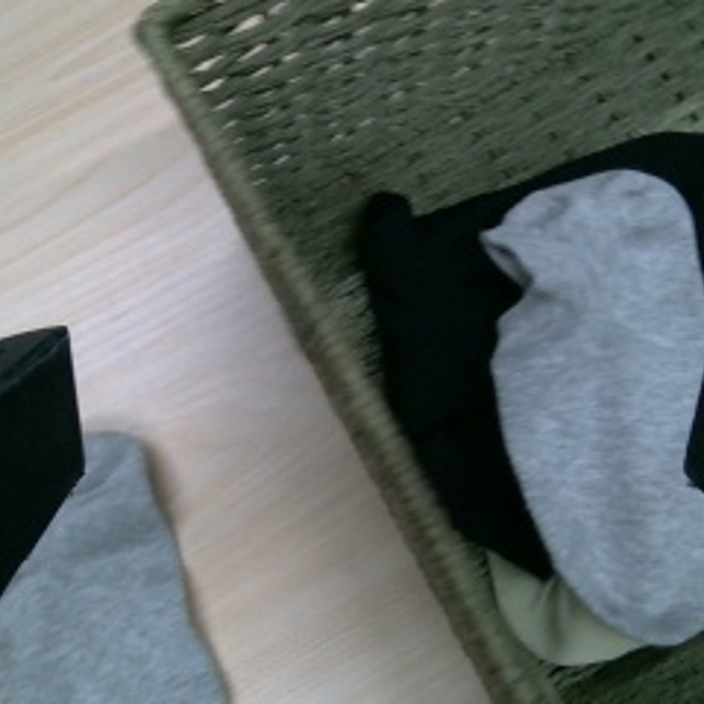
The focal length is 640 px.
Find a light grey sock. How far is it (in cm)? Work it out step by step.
Position in the image: (605, 335)
Opposite edges: (590, 176), (620, 629)
Size in pixels = √((620 - 590)² + (629 - 176)²) = 454 px
Actual size ≈ 14.5 cm
Distance = focal length · actual size / size in pixels = 640 · 14.5 / 454 = 20.4 cm
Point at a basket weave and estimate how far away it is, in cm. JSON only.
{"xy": [350, 98], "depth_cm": 21.9}
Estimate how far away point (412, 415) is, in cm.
21.6
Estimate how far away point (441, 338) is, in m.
0.225
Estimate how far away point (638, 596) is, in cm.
18.6
